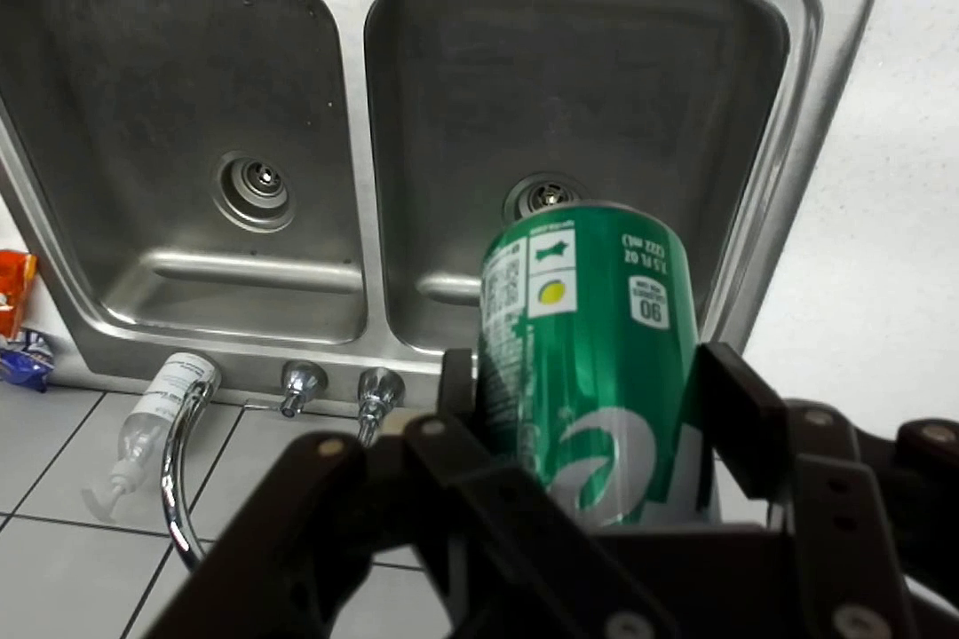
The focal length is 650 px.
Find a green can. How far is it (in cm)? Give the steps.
Location: (590, 334)
Edges: (479, 374), (693, 357)
Apparent span = sqrt((693 - 479)^2 + (374 - 357)^2) = 215 px
Actual span ≈ 5.0 cm
Depth = focal length * actual span / apparent span = 650 * 5.0 / 215 = 15.1 cm
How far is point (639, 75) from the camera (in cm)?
67.7
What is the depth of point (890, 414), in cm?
76.3
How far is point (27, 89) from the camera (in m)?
0.68
